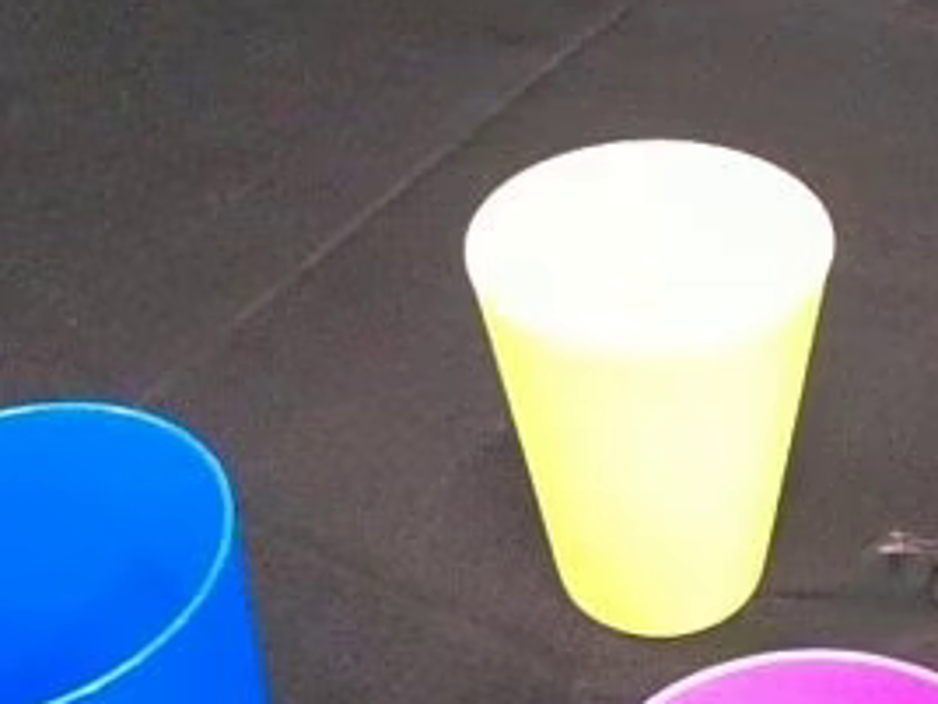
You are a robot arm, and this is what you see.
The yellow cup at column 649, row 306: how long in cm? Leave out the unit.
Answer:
9.2
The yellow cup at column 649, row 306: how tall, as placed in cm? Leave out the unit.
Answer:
8.4
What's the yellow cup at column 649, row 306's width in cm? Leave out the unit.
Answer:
5.5
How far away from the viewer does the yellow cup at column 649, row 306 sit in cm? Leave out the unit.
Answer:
27.3
